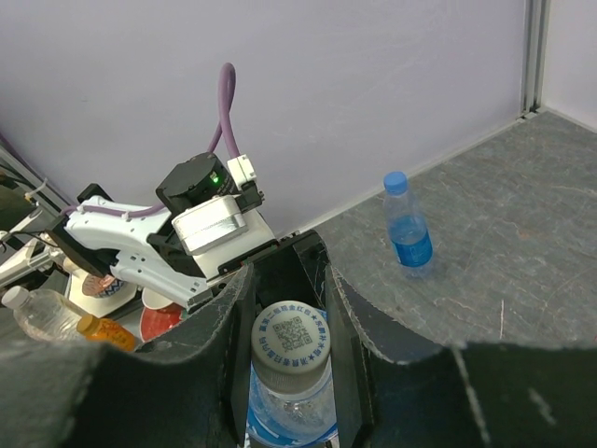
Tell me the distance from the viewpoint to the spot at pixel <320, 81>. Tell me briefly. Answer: Close to 0.714 metres.
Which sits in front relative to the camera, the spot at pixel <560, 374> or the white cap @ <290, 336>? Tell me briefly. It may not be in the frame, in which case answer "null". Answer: The spot at pixel <560, 374>, I think.
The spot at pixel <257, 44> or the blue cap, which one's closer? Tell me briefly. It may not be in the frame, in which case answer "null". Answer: The blue cap, by the look of it.
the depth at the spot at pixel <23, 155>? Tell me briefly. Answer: I'd say 0.650 metres.
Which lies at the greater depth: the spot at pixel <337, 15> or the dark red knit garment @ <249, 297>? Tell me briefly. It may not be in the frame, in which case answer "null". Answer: null
